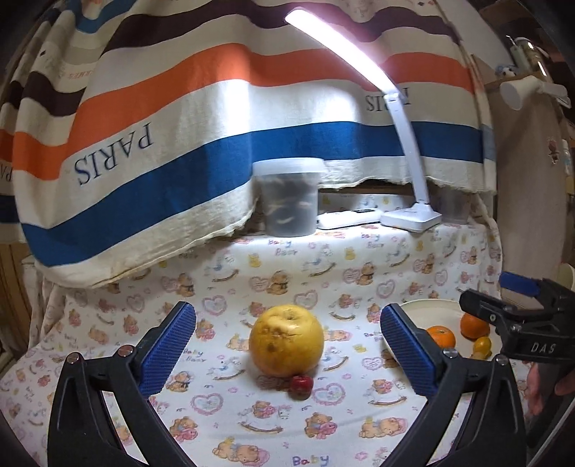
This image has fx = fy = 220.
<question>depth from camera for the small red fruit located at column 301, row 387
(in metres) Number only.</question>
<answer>0.19</answer>
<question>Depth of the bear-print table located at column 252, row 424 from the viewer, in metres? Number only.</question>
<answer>0.16</answer>
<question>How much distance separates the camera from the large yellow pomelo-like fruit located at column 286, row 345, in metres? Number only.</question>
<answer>0.21</answer>
